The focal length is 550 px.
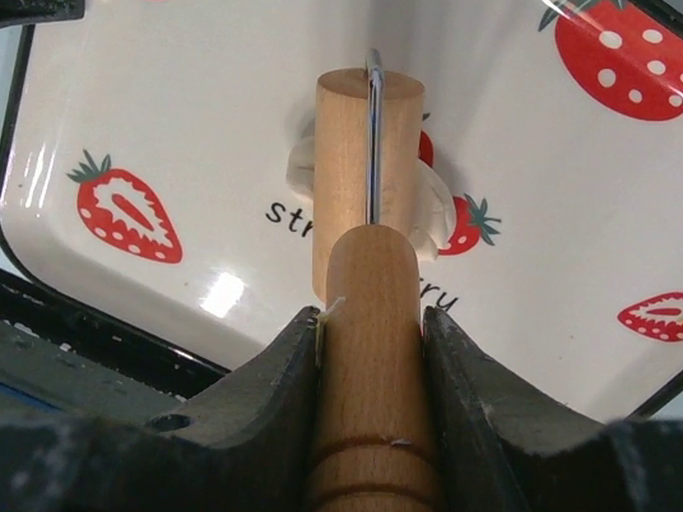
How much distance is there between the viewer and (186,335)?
32.5 centimetres

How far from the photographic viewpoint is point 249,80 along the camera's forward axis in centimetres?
24.4

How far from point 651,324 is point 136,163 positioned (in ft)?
0.89

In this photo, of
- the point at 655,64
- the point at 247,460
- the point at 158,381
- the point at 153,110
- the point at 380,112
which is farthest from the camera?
the point at 158,381

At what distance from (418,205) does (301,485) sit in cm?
16.4

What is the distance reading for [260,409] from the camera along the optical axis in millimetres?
82

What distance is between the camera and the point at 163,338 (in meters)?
0.33

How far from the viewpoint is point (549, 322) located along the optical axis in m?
0.28

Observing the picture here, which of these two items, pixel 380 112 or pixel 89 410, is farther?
pixel 89 410

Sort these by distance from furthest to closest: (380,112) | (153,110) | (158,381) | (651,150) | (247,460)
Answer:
1. (158,381)
2. (153,110)
3. (651,150)
4. (380,112)
5. (247,460)

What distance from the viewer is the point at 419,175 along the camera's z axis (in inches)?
9.61

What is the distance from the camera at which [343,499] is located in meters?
0.09

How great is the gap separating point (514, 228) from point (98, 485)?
244 mm

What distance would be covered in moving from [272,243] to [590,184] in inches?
6.18

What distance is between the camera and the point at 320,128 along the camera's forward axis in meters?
0.20

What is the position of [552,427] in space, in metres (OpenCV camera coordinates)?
(0.027, 0.022, 0.069)

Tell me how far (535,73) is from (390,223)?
89 millimetres

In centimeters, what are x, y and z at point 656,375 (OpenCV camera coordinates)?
(17.4, 6.6, 28.9)

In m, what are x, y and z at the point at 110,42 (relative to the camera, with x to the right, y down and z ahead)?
(-0.101, -0.093, 0.245)

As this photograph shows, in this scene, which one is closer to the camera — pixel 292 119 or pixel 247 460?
pixel 247 460

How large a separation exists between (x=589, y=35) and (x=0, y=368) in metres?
0.39

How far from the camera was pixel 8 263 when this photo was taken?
0.32m

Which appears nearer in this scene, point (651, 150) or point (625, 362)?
point (651, 150)
